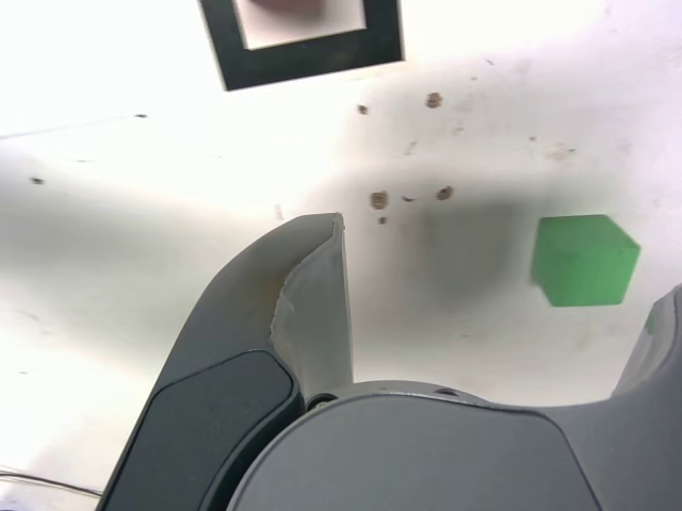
distance from camera to pixel 109,344?
roughly 34.1 cm

How far into the scene is the green cube located at 584,260, counting from the camera?
roughly 22.6 cm

What's the depth to pixel 654,22?
roughly 19.8 cm

What distance is pixel 65,53 from the camera at?
roughly 22.0 cm

Measure how far the green cube located at 584,260 and pixel 153,345 are from each other.
roughly 31.5 cm

